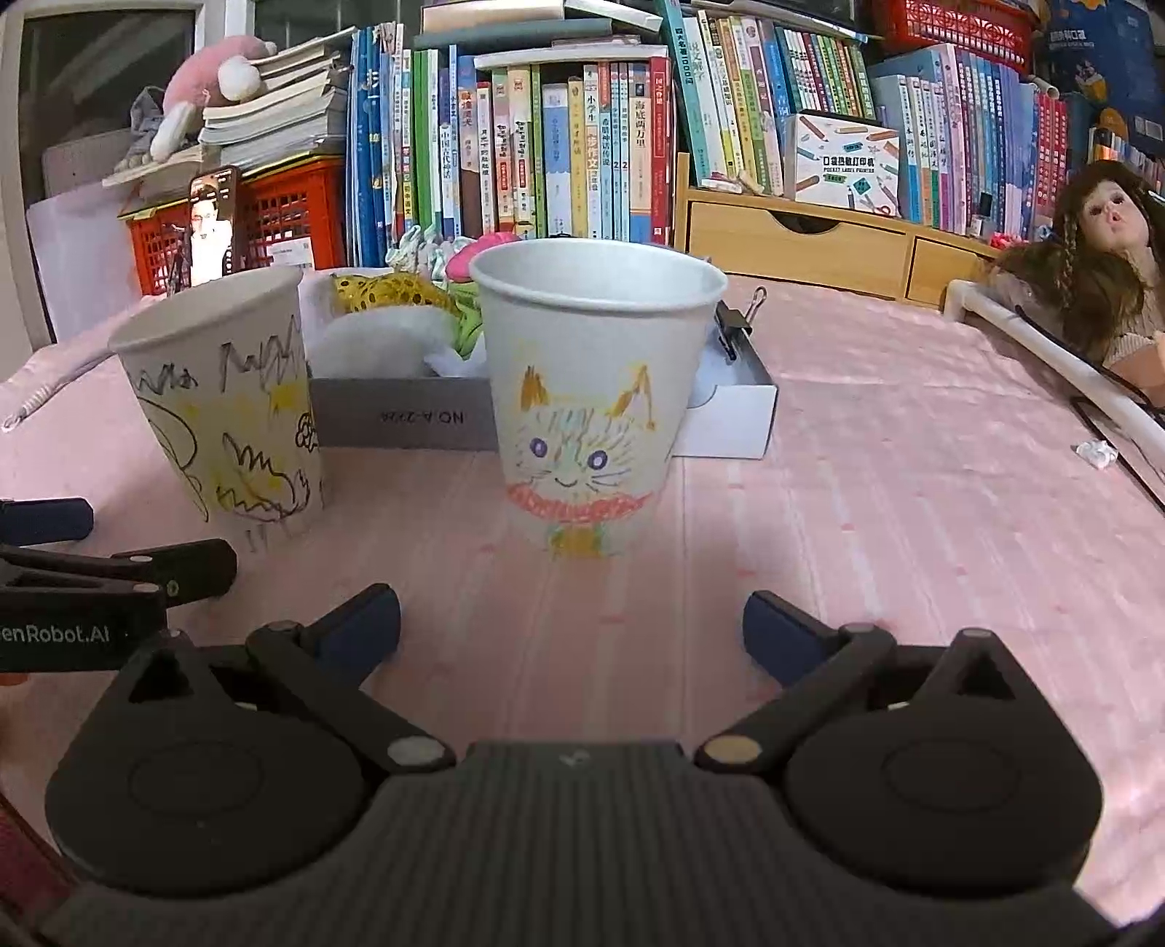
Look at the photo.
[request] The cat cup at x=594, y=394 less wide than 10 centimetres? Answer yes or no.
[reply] Yes
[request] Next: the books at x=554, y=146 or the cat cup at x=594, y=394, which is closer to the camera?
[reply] It's the cat cup.
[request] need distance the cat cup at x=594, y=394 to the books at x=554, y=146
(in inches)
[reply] Around 19.6 inches, point to point.
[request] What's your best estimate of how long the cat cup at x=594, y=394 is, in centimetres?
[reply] Around 10.1 centimetres, longest side.
